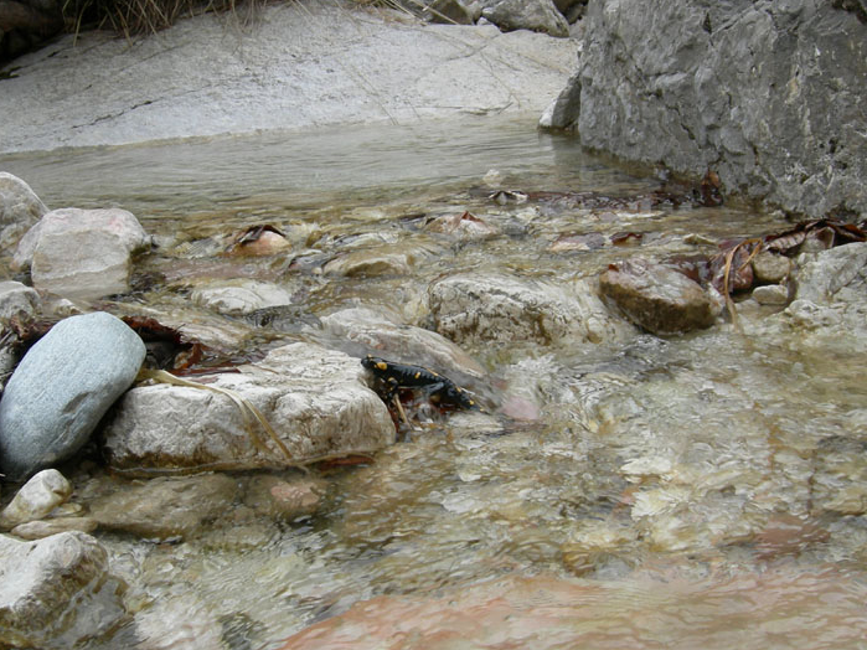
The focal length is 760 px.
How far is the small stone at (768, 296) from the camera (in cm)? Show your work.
Edge pixels: (751, 295), (789, 295)
Actual span ~ 12.7 cm
Span in pixels = 789 - 751 = 38 px
Distance from the camera = focal length * actual span / span in pixels = 760 * 12.7 / 38 = 254.0 cm
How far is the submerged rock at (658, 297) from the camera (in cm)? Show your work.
Edge pixels: (601, 271), (711, 325)
Actual span ~ 39.8 cm
Span in pixels = sqrt((711 - 601)**2 + (325 - 271)**2) = 123 px
Distance from the camera = focal length * actual span / span in pixels = 760 * 39.8 / 123 = 245.9 cm
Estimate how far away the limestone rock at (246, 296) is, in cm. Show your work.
Edge pixels: (189, 296), (291, 296)
Actual span ~ 38.2 cm
Span in pixels = 291 - 189 = 102 px
Distance from the camera = focal length * actual span / span in pixels = 760 * 38.2 / 102 = 284.6 cm
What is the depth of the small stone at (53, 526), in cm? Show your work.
Edge pixels: (9, 532), (97, 523)
Actual span ~ 18.7 cm
Span in pixels = sqrt((97 - 9)**2 + (532 - 523)**2) = 88 px
Distance from the camera = focal length * actual span / span in pixels = 760 * 18.7 / 88 = 161.5 cm
